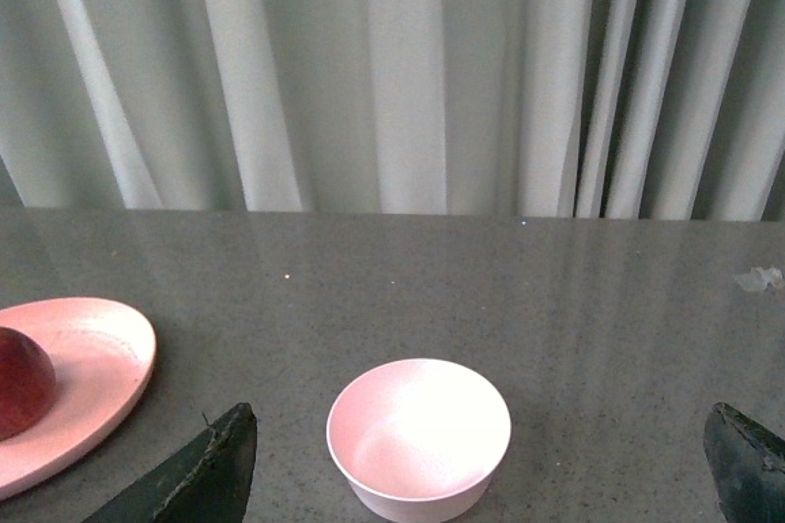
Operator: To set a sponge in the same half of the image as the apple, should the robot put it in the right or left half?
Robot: left
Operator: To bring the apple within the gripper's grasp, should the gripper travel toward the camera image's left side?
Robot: yes
